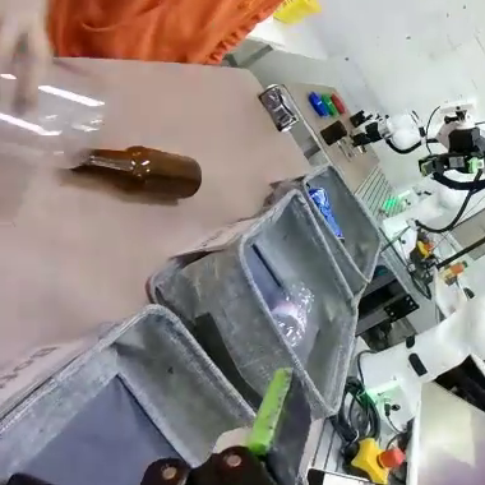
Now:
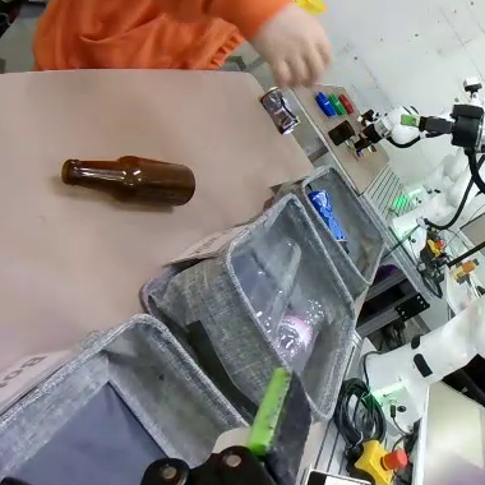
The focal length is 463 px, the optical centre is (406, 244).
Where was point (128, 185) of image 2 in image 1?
[136, 176]
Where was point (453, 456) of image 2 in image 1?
[446, 454]
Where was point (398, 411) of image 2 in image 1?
[392, 410]
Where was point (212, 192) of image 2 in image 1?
[213, 187]
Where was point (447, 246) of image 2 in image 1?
[436, 248]
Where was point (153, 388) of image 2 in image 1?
[162, 381]
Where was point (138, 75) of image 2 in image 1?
[142, 67]
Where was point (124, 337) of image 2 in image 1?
[135, 329]
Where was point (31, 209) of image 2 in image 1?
[38, 197]
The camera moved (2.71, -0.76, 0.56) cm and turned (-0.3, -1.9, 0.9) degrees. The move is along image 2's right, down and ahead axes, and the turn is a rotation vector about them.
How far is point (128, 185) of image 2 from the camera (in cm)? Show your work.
Match in image 1: (136, 176)
Lens distortion: too large to triangulate
Depth by eye ≈ 45.0 cm
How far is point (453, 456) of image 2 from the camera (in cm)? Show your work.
Match in image 1: (446, 454)
Lens distortion: too large to triangulate
Depth by eye ≈ 108.4 cm
